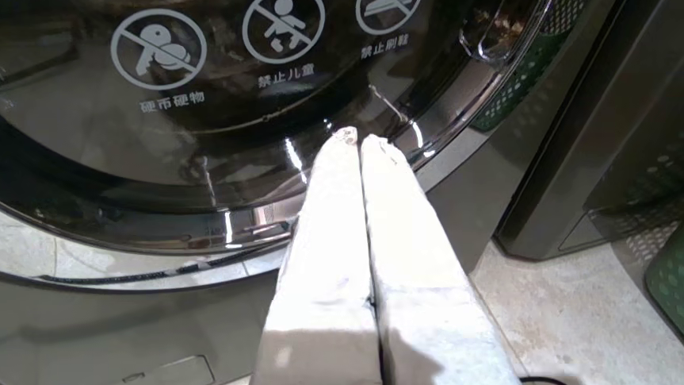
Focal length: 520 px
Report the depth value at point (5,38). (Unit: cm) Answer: About 24.9 centimeters.
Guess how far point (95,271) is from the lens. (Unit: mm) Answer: About 383 millimeters.
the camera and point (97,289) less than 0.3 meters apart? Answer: Nope.
